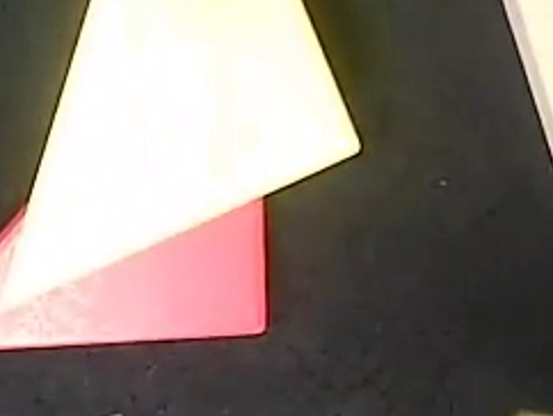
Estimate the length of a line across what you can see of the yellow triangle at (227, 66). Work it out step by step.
True span ≈ 4.3 cm
Endpoints: (85, 23), (341, 101)
Span in the image = √((341 - 85)² + (101 - 23)²) = 268 px
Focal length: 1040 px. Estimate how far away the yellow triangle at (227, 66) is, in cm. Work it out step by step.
Distance = focal length × true span / span in the image = 1040 × 4.3 / 268 = 16.7 cm
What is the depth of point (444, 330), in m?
0.20
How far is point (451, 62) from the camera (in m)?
0.18
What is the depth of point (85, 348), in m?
0.20
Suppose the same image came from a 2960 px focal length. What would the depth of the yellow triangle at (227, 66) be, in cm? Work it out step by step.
Distance = focal length × true span / span in the image = 2960 × 4.3 / 268 = 47.5 cm
